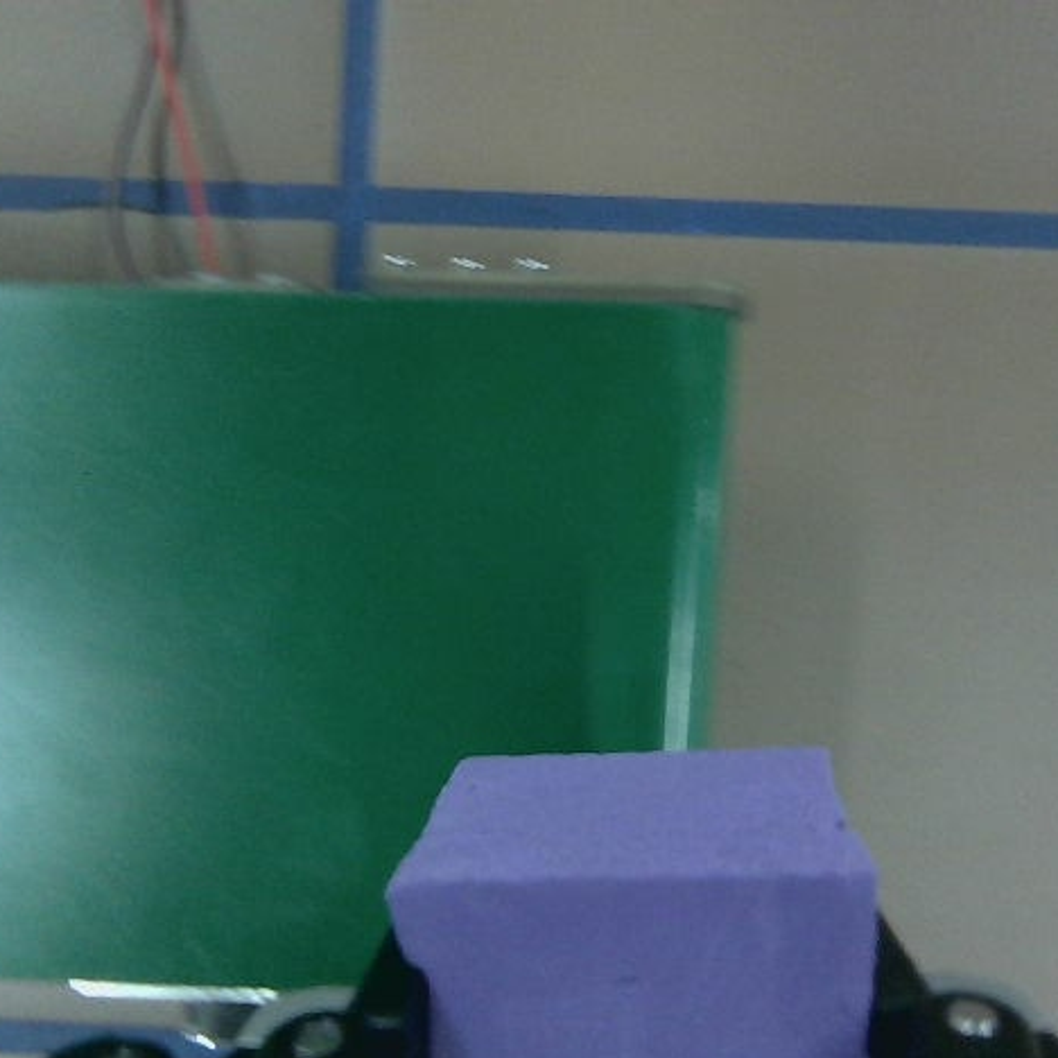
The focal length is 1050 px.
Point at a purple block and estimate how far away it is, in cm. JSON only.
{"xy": [618, 916], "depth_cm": 12.1}
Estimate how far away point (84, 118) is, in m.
0.285
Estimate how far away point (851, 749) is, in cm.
28.5
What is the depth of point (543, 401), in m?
0.218
